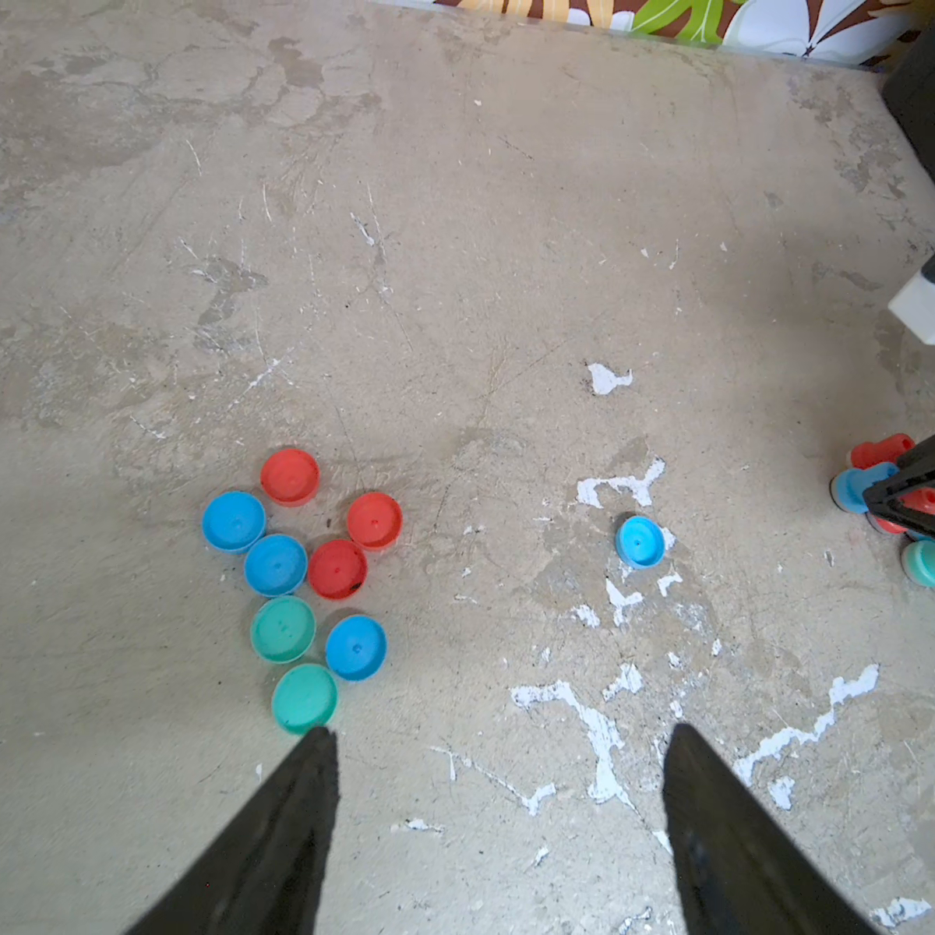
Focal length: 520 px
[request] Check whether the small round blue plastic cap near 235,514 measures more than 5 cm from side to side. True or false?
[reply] false
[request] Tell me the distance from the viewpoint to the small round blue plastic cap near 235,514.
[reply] 23.8 cm
